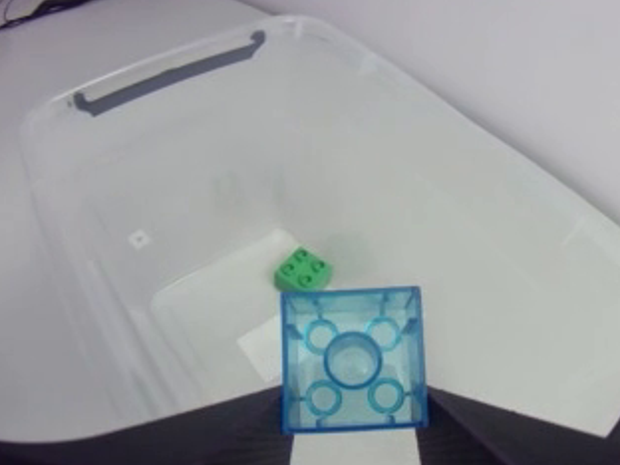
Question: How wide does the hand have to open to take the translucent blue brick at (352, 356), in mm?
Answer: I'd put it at 32 mm.

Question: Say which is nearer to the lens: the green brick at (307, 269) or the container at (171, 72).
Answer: The container sits closer.

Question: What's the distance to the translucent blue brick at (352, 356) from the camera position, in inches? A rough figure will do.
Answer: Estimated at 4 in.

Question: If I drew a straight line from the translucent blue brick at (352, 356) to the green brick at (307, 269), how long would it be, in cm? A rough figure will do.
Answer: I'd say 23 cm.

